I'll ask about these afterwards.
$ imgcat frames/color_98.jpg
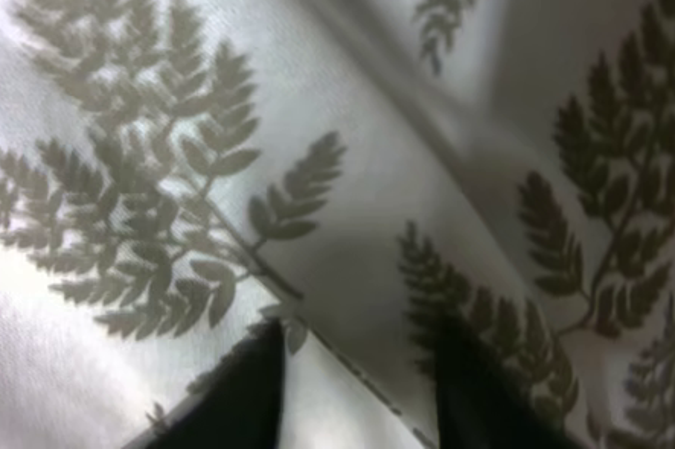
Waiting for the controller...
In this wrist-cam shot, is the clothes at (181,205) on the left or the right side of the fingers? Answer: left
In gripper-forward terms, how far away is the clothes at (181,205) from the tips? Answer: approximately 0.007 meters
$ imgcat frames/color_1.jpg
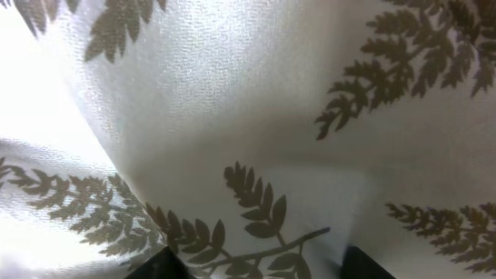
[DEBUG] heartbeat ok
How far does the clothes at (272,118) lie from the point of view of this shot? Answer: approximately 0.077 meters
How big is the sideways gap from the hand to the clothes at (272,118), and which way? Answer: right by 0.003 meters
